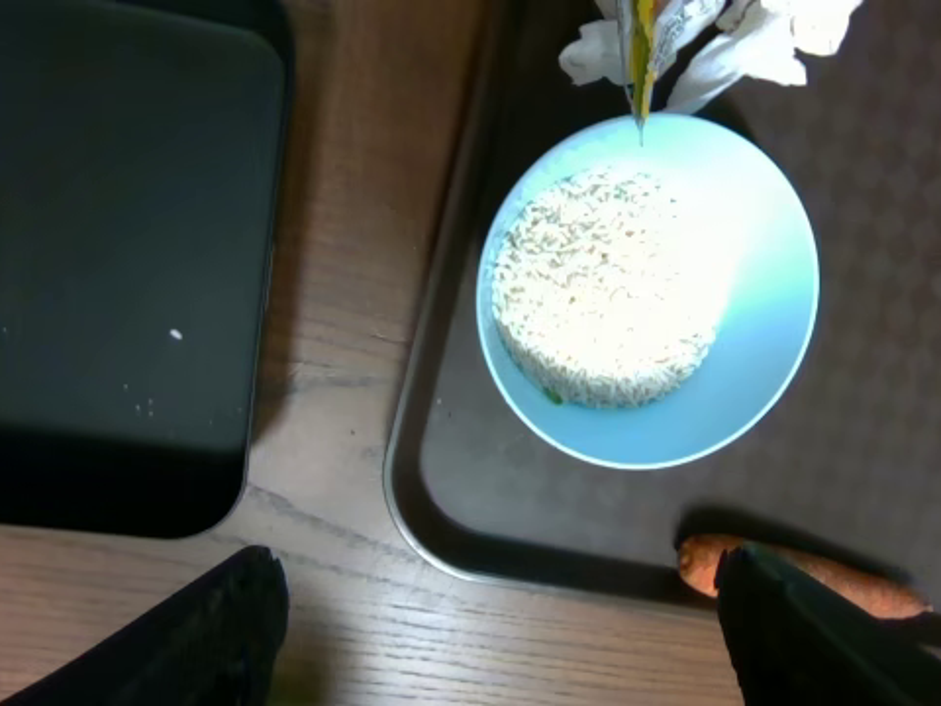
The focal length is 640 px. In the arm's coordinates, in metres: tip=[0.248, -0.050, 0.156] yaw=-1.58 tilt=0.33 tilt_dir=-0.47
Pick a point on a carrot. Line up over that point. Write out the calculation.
Carrot: at (881, 597)
Spot straight below the gripper: (432, 372)
Offset right in the picture ≈ 0.202 m
Offset up in the picture ≈ -0.105 m
Picture right, in the arm's axes = (cos(yaw), sin(yaw)) = (cos(-1.58), sin(-1.58)) = (-0.009, -1.000)
Picture up, in the arm's axes = (-sin(yaw), cos(yaw)) = (1.000, -0.009)
Move = offset right × picture right + offset up × picture up = 0.202 × (-0.009, -1.000) + (-0.105) × (1.000, -0.009) = (-0.107, -0.201) m
Goal = tip + move = (0.248, -0.050) + (-0.107, -0.201) = (0.141, -0.251) m
Length of the move = √((-0.107)² + (-0.201)²) = 0.228 m
Lined up before moving (within 0.02 m)? 0.228 ≥ 0.02, so no
